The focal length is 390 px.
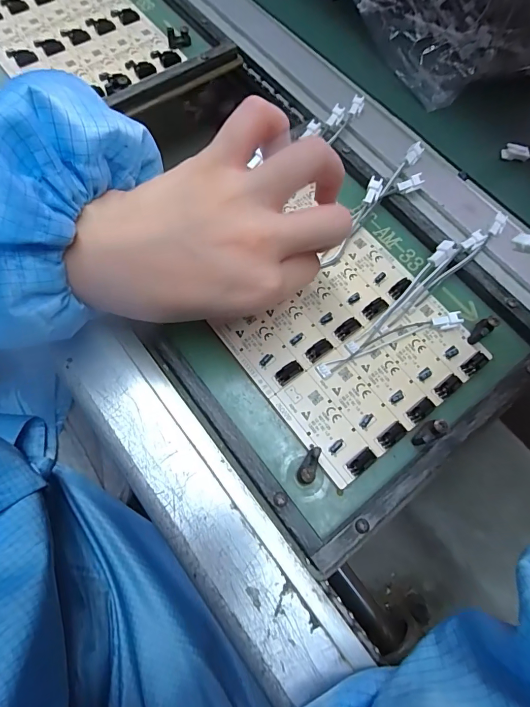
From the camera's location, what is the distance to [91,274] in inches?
6.79

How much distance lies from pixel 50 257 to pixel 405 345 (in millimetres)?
200

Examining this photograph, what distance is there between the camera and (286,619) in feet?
0.606

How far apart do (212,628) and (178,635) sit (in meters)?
0.032

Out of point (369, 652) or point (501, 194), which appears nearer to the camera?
point (369, 652)

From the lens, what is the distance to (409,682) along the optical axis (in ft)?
0.528

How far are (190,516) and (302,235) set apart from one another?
149 millimetres

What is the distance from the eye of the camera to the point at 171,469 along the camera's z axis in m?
0.206

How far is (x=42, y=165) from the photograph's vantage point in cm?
14.7

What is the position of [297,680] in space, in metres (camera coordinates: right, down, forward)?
(0.015, 0.149, 0.176)

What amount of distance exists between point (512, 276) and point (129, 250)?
243 millimetres

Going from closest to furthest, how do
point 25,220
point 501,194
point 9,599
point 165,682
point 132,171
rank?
point 25,220 → point 132,171 → point 9,599 → point 501,194 → point 165,682

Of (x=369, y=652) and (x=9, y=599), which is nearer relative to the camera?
(x=369, y=652)

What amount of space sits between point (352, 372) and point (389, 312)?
0.046 metres

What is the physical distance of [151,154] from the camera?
7.64 inches

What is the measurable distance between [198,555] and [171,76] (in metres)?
0.345

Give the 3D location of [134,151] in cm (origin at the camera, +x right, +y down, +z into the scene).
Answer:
(-6.0, -9.2, 17.7)

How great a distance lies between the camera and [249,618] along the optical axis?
184 mm

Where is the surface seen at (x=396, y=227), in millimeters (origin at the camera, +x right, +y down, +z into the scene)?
(94, -90, 276)

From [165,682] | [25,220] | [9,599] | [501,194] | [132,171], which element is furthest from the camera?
[165,682]

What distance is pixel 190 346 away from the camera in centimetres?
24.0

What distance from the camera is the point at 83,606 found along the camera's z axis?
0.339 meters

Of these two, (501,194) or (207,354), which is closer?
(207,354)
